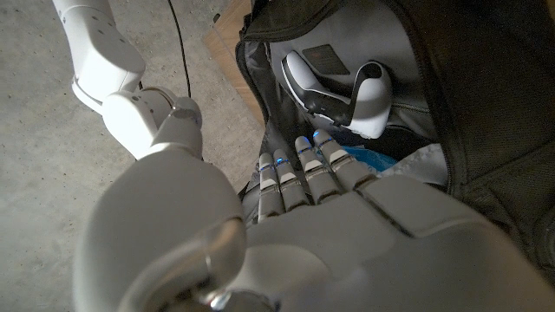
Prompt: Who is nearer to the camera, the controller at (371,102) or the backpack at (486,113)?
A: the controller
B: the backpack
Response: B

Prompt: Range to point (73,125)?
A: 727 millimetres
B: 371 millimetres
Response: A

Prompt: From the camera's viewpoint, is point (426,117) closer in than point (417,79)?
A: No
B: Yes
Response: A

